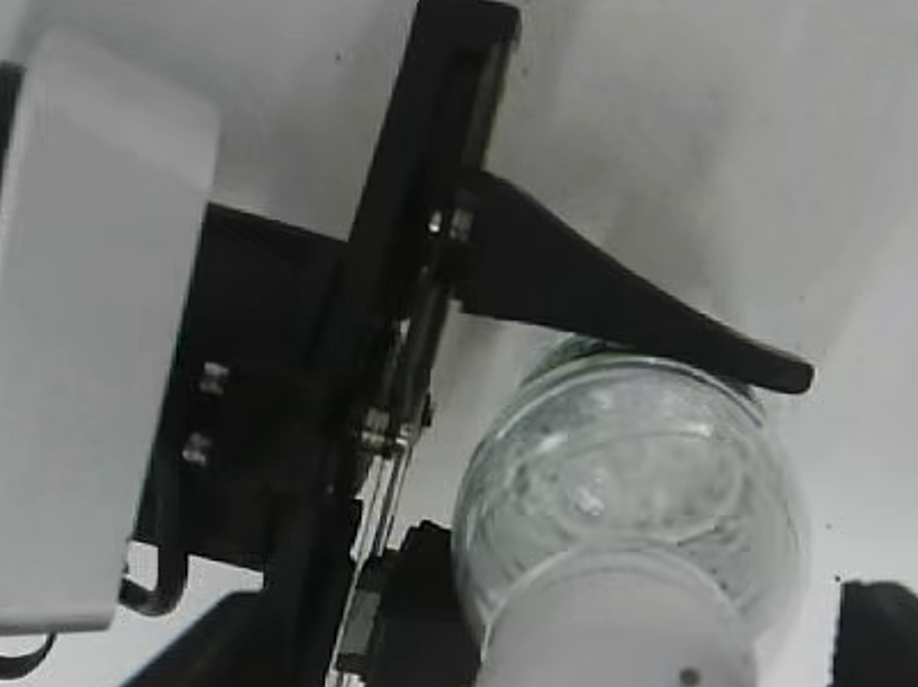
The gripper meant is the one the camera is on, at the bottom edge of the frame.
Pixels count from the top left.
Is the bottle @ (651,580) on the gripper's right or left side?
Right.
